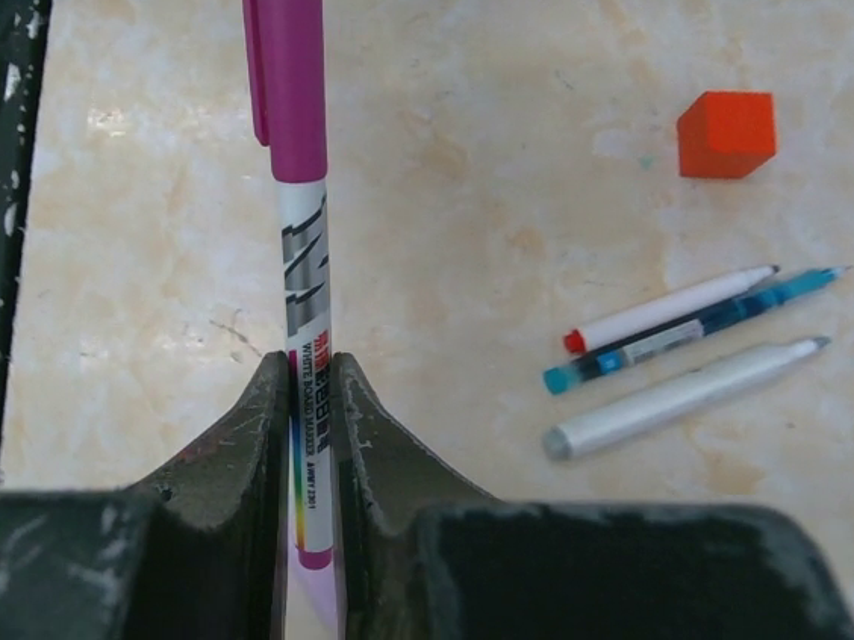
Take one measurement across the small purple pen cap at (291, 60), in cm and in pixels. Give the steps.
Actual size ≈ 1.4 cm
Opposite edges: (248, 62), (324, 60)
Size in the image = √((324 - 248)² + (62 - 60)²) = 76 px
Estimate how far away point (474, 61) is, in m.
0.281
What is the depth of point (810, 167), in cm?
26.0
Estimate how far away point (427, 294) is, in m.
0.259
